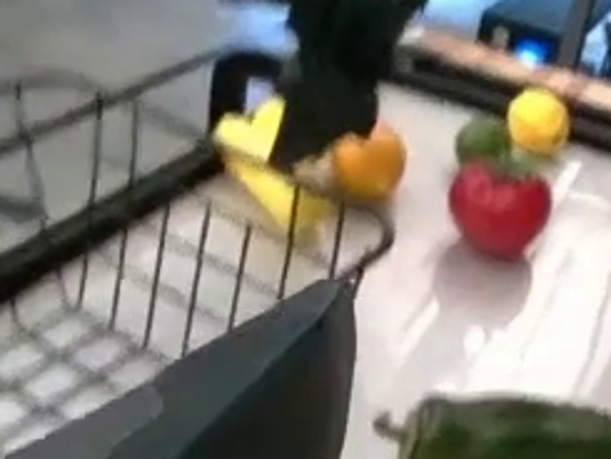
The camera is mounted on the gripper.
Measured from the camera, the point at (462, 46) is 87.4cm away.
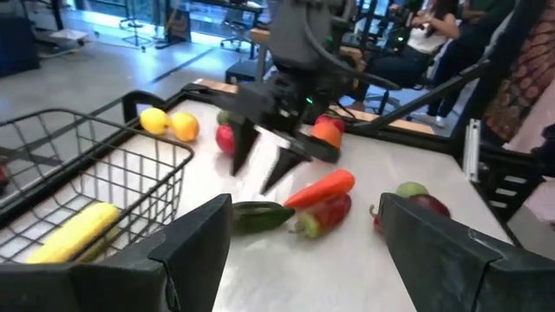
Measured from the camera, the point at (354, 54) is 197.1cm away.
